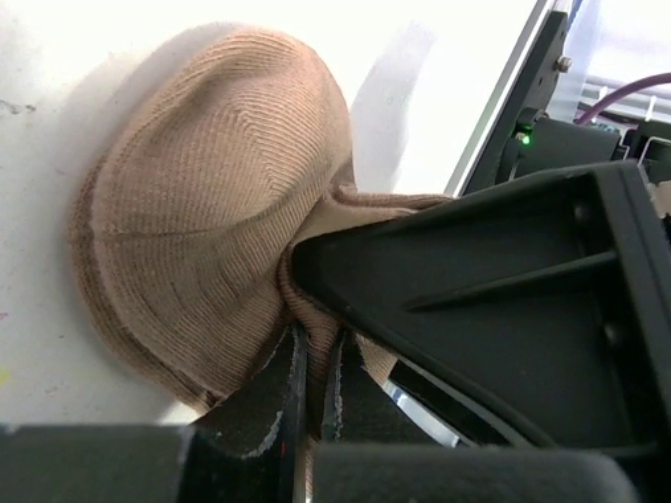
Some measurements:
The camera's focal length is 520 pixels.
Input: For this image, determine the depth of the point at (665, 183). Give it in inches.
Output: 4.5
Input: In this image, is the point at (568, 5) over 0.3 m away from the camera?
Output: Yes
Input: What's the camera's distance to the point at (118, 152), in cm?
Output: 8.7
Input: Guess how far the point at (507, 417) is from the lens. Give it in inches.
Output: 4.2
